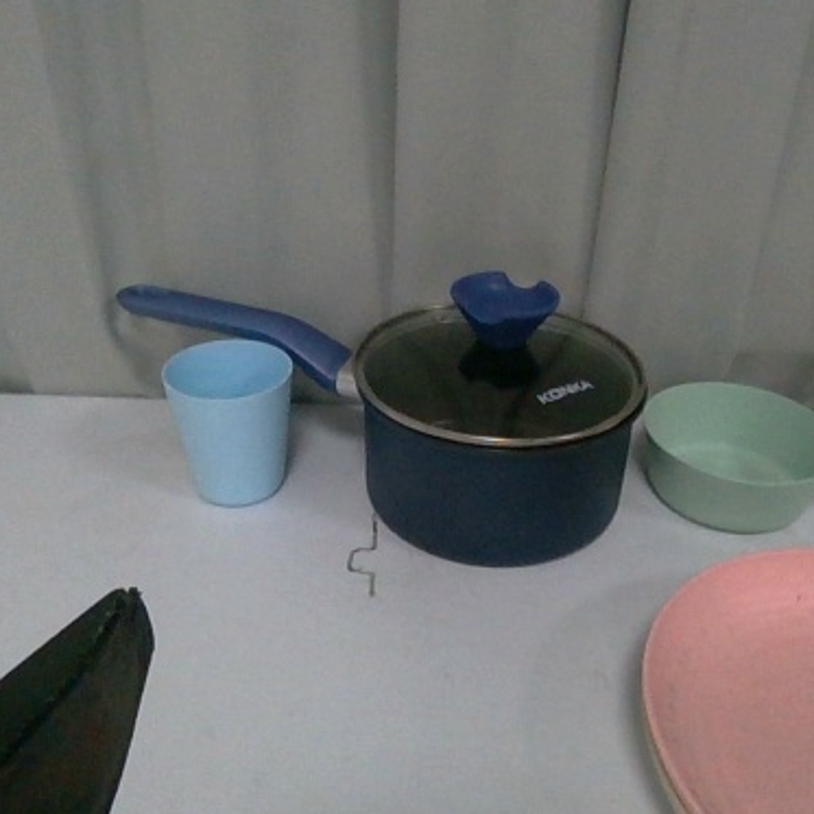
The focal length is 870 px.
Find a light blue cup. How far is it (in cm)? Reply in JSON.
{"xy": [241, 422], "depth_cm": 50.3}
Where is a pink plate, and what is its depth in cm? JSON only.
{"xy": [764, 749], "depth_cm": 38.5}
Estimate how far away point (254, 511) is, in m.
0.544
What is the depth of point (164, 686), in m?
0.419
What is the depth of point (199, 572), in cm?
49.3
